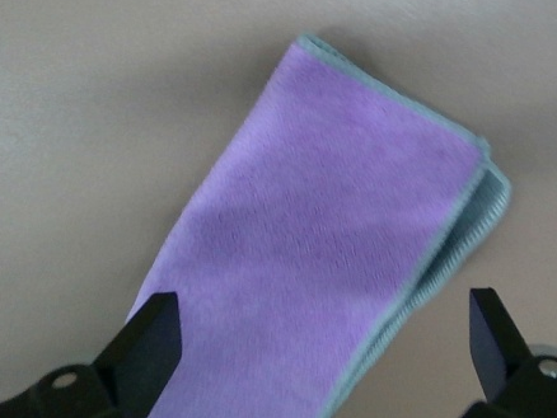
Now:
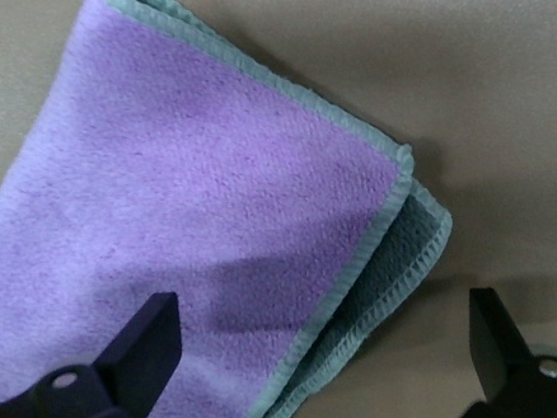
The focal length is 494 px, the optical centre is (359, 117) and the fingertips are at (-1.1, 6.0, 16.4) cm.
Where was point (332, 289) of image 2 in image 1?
[439, 231]
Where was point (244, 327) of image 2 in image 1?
[379, 261]
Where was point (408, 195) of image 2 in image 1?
[486, 169]
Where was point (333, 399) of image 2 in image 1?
[432, 310]
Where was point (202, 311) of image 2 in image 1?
[348, 254]
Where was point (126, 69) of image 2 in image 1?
[314, 93]
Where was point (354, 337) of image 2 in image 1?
[455, 260]
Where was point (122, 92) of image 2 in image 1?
[310, 108]
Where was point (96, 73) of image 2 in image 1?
[296, 96]
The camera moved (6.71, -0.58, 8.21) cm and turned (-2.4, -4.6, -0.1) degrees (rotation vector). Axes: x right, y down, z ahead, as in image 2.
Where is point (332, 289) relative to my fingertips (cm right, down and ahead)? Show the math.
Match in image 1: (439, 231)
Lens distortion: small
With the camera's turn undone = (439, 231) rotated by (2.4, 4.6, 0.1) degrees = (479, 211)
Parallax in x = 479 - 332 = 147 px
Pixels from centre = 479 - 359 = 120 px
Depth = (focal length * move right - pixels from centre * move ahead) / parallax = (494 * 6.71 - 120 * 8.21) / 147 = (3314.74 - 985.2) / 147 = 2329.54 / 147 = 15.8 cm
Right of the camera = (x - centre x) * depth / focal length = (332 - 359) * 15.8 / 494 = -0.9 cm
Down from the camera = (y - centre y) * depth / focal length = (289 - 117) * 15.8 / 494 = 5.5 cm
From the fingertips = (right, down, depth) - fingertips = (-0.9, 5.5, 15.8) - (-1.1, 6.0, 16.4) = (0.2, -0.5, -0.6) cm
Between the fingers? yes
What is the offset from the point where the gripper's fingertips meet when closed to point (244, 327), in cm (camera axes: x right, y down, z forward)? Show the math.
Match in image 1: (379, 261)
Lens distortion: small
With the camera's turn undone = (379, 261) rotated by (2.4, 4.6, 0.1) degrees = (418, 240)
Parallax in x = 418 - 244 = 174 px
Pixels from centre = 418 - 359 = 59 px
Depth = (focal length * move right - pixels from centre * move ahead) / parallax = (494 * 6.71 - 59 * 8.21) / 174 = (3314.74 - 484.39) / 174 = 2830.35 / 174 = 16.3 cm
Right of the camera = (x - centre x) * depth / focal length = (244 - 359) * 16.3 / 494 = -3.8 cm
Down from the camera = (y - centre y) * depth / focal length = (327 - 117) * 16.3 / 494 = 6.9 cm
From the fingertips = (right, down, depth) - fingertips = (-3.8, 6.9, 16.3) - (-1.1, 6.0, 16.4) = (-2.7, 0.9, -0.1) cm
Between the fingers? maybe
